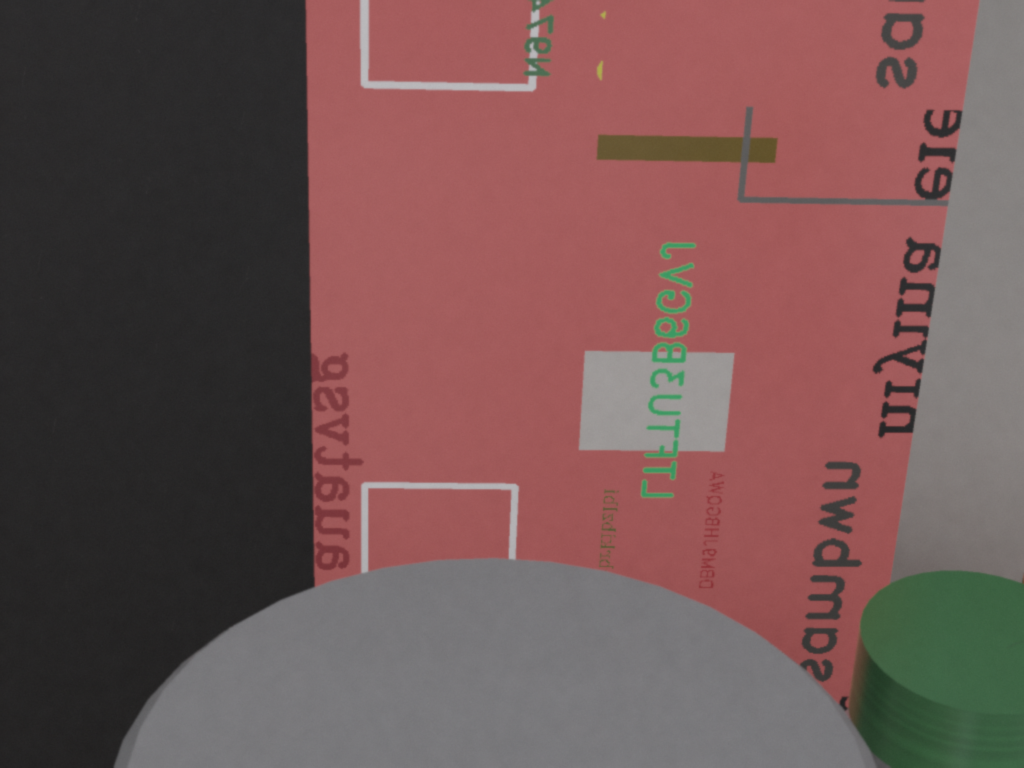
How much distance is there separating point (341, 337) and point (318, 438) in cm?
1.9

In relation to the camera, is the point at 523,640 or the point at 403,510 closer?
the point at 523,640

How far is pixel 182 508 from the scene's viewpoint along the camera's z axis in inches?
37.92

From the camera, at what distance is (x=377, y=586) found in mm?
250

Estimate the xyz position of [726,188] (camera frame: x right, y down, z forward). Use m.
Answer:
(0.033, -0.030, 0.330)

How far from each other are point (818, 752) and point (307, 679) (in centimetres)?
5.6

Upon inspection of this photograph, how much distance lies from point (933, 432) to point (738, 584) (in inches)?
7.14

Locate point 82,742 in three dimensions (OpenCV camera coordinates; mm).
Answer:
(-186, 156, 932)

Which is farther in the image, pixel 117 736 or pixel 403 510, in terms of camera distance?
pixel 117 736

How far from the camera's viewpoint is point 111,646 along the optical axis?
3.065 ft

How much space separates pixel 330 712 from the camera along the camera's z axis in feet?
0.757

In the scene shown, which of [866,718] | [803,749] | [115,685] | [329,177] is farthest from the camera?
[115,685]

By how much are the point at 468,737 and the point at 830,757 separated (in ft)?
0.126

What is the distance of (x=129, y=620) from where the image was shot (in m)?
0.943

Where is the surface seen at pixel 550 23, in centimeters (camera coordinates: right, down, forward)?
(0.6, -5.3, 31.6)

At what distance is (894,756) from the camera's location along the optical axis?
0.271 metres

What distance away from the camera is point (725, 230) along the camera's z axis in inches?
13.15

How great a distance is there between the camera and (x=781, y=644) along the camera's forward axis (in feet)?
1.234

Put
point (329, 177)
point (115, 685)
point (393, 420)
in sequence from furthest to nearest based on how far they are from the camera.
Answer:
point (115, 685) > point (393, 420) > point (329, 177)

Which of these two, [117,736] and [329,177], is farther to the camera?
[117,736]

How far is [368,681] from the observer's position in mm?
235

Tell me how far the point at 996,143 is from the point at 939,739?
453 mm

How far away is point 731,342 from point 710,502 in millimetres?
31
